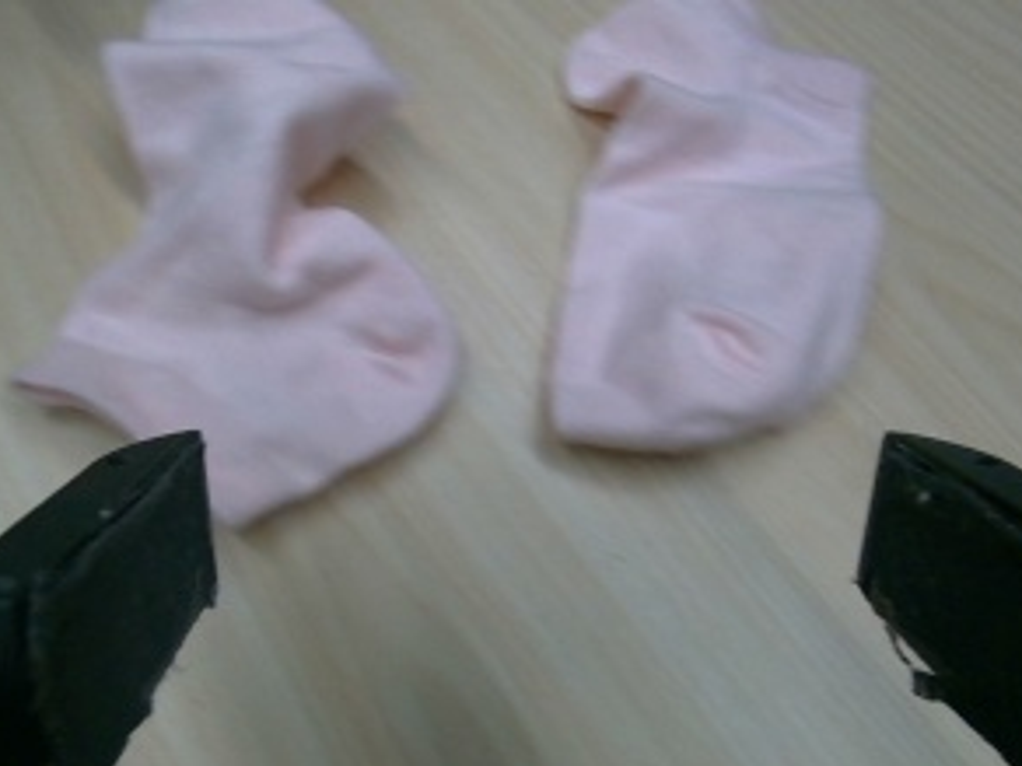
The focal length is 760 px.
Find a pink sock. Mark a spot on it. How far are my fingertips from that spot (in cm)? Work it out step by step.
Where the fingertips would meet: pixel (531, 463), depth ≈ 11.2 cm
Pink sock: pixel (726, 236), depth ≈ 20.5 cm
Ahead = object depth - fingertip depth = 20.5 - 11.2 = 9.3 cm
Right of the fingertips ≈ 6.0 cm
Down from the fingertips ≈ -5.6 cm
Straight-line distance = √(ahead² + right² + down²) = √(9.3² + 6.0² + (-5.6)²) = 12.4 cm
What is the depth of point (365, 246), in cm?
18.6
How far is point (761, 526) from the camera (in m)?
0.18
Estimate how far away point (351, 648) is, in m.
0.16
